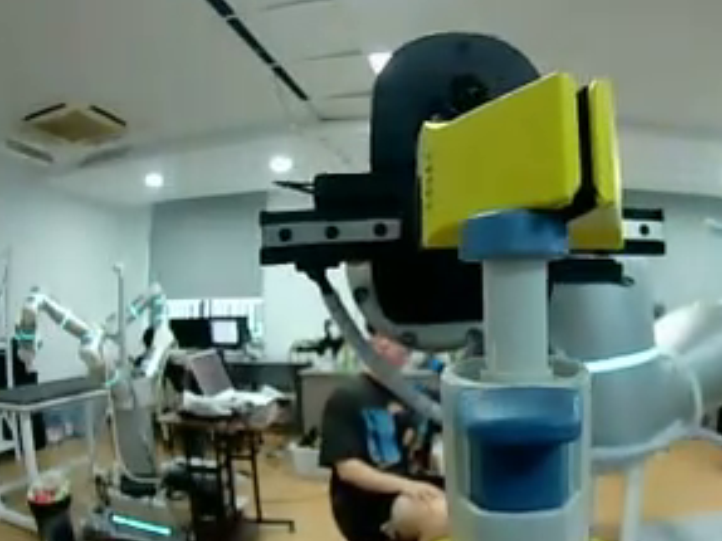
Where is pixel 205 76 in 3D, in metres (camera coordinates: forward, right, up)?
(3.146, -1.042, 1.218)

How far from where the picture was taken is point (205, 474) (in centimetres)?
261.2

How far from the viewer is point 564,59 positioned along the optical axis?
2.752 metres

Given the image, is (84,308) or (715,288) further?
(84,308)

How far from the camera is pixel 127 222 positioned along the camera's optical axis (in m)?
5.986

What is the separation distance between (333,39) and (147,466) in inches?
95.93

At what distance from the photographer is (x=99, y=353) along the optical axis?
8.202 ft

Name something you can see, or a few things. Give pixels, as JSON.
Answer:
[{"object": "pipette", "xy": [519, 474]}]

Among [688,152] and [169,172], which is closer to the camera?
[688,152]

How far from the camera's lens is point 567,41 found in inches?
100.12

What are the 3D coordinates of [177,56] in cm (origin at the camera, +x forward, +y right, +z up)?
(283.7, -113.7, 124.4)

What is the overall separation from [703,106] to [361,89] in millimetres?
2315

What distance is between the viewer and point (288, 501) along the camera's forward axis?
3203 mm

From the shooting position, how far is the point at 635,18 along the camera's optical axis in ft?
7.127

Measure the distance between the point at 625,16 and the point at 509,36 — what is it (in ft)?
2.042

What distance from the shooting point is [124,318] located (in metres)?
2.906

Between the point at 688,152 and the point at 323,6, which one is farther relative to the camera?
the point at 688,152

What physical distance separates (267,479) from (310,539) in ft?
3.738
